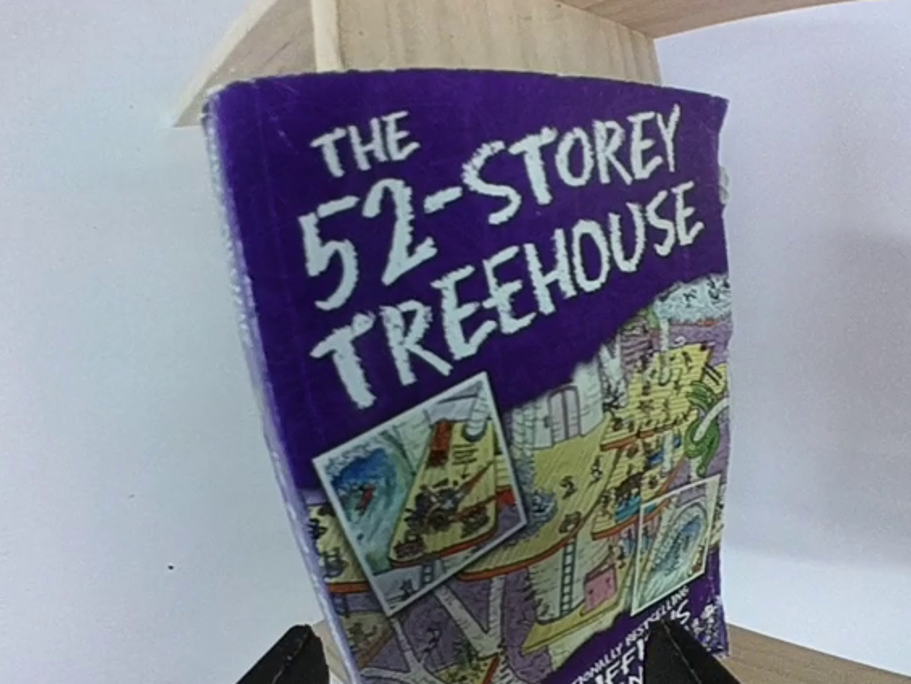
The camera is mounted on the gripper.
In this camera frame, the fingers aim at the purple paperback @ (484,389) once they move up.
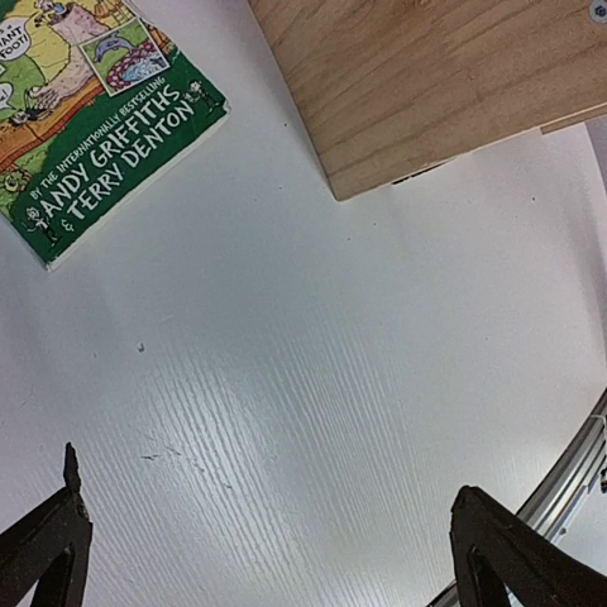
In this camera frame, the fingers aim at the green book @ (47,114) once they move up.
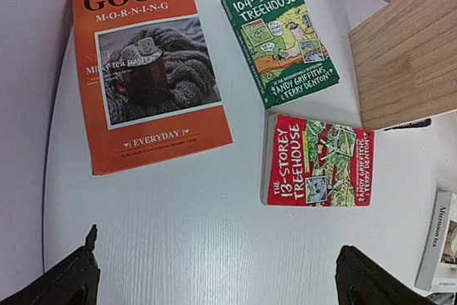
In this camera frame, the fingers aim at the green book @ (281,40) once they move up.
